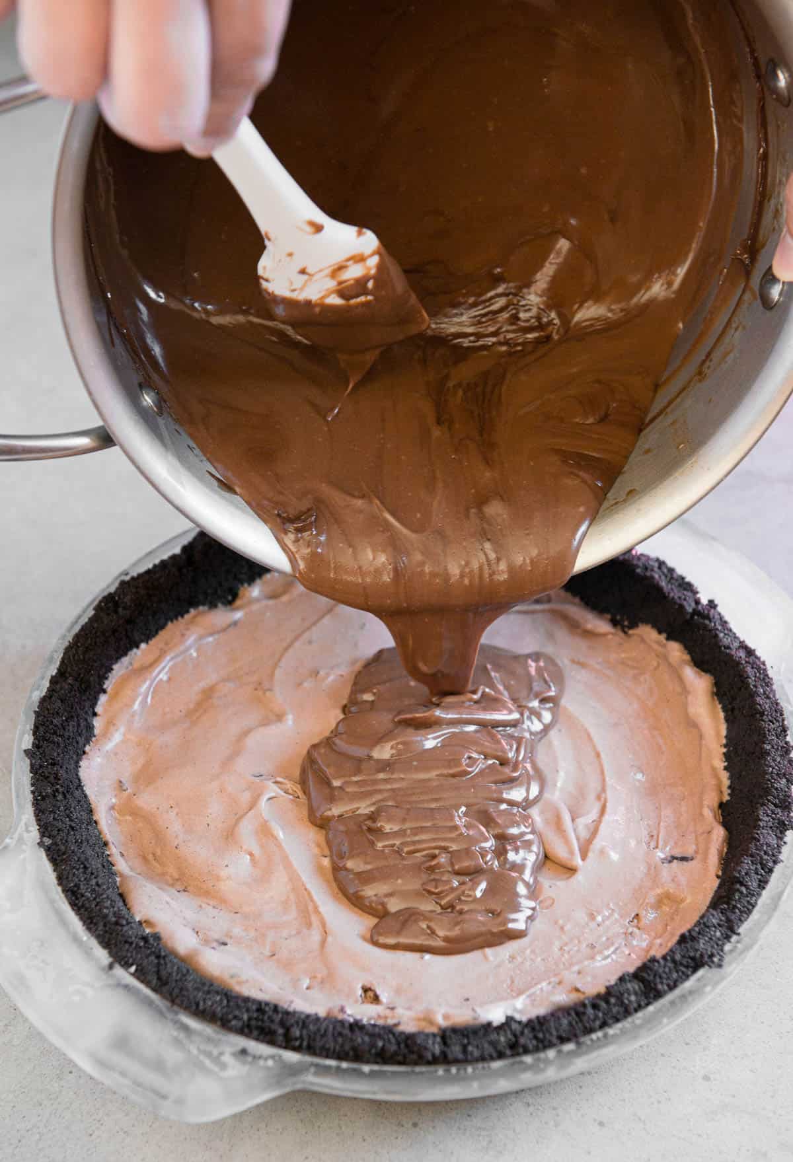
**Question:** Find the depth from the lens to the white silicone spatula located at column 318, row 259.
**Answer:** 526 millimetres.

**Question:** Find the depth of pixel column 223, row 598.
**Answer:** 704 millimetres.

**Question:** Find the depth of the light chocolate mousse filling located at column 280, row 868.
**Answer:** 616 millimetres.

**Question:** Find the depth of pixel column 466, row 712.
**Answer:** 641 millimetres.

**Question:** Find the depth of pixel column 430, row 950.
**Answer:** 586 millimetres.

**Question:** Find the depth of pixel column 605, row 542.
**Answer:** 575 millimetres.

